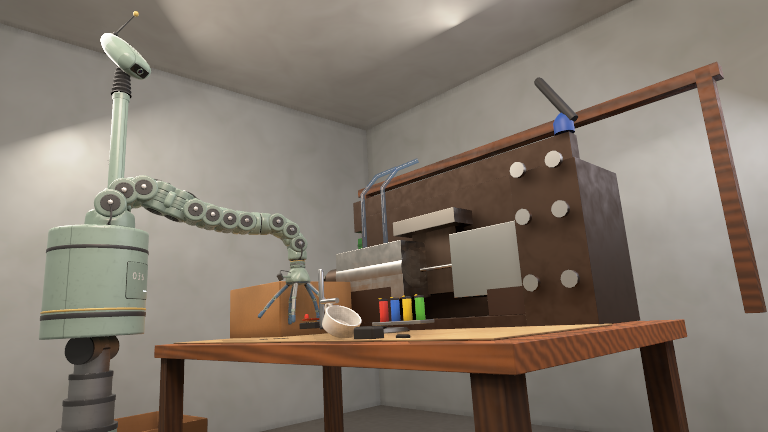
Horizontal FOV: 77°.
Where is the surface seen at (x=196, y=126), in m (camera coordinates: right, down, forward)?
(-1.457, -0.695, 3.734)

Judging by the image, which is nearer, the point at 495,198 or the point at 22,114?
the point at 495,198

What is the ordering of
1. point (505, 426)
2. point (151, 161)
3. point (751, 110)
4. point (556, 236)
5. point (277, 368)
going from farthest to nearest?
point (277, 368) > point (151, 161) > point (751, 110) > point (556, 236) > point (505, 426)

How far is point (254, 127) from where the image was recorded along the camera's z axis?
4090 millimetres

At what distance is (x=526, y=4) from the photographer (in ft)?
10.174

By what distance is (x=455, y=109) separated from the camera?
13.581 ft

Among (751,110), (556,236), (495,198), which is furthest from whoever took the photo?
(751,110)

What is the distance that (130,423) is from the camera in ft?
8.262

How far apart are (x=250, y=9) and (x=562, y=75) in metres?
2.172

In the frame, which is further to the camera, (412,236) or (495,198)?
(412,236)

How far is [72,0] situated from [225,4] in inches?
34.15

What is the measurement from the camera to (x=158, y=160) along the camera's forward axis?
348.3cm

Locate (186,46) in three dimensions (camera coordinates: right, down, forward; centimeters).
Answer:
(-137.3, -117.8, 333.9)

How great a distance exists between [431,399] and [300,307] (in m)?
2.477

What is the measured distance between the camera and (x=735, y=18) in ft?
8.849

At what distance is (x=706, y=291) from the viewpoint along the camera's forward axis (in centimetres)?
266.6

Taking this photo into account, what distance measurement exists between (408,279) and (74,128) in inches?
101.95

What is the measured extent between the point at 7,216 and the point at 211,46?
1645 millimetres

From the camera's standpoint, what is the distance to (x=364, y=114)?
4612 millimetres

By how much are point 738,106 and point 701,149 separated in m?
0.280

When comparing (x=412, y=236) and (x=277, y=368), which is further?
(x=277, y=368)

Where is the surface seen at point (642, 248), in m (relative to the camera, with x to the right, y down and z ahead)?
(1.576, 0.198, 2.930)

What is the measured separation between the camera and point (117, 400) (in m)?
3.020
